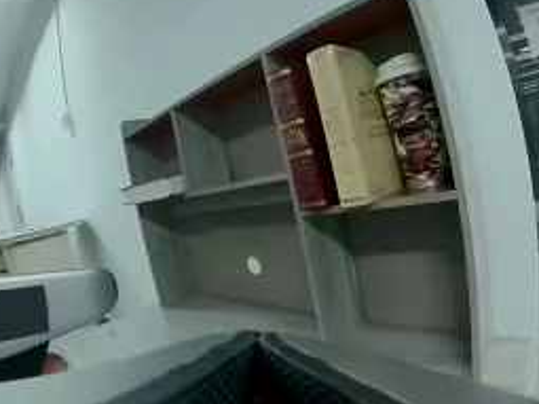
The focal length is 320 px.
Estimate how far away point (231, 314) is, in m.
0.793
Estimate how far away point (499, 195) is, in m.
0.433
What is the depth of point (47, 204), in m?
2.305
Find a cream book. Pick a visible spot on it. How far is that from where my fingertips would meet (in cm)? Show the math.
Where the fingertips would meet: pixel (247, 324), depth ≈ 10.7 cm
Cream book: pixel (354, 123), depth ≈ 41.3 cm
Forward = object depth - fingertip depth = 41.3 - 10.7 = 30.6 cm
Right of the fingertips ≈ 12.3 cm
Down from the fingertips ≈ -12.1 cm
Straight-line distance = √(forward² + right² + down²) = √(30.6² + 12.3² + (-12.1)²) = 35.1 cm
